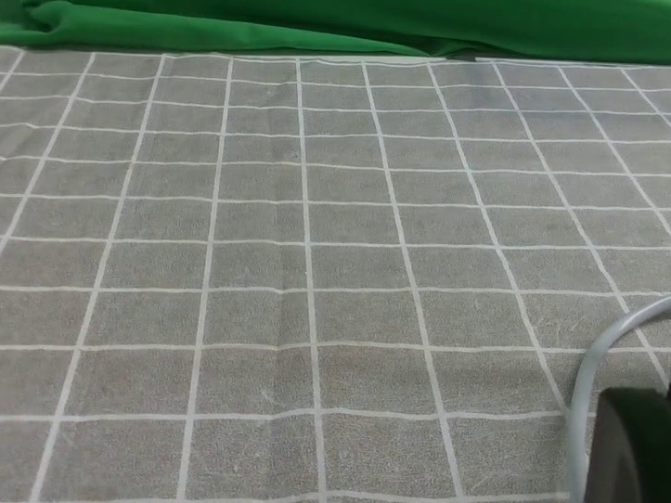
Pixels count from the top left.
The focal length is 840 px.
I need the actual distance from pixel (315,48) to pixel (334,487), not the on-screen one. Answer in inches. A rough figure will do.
15 inches
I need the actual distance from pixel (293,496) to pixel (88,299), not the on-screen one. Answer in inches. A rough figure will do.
6 inches
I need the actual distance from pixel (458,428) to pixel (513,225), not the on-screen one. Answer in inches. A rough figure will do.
6 inches
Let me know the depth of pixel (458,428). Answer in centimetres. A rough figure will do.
32 centimetres
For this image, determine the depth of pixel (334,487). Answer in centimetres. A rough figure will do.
30 centimetres
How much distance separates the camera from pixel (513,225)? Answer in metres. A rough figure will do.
0.43 metres
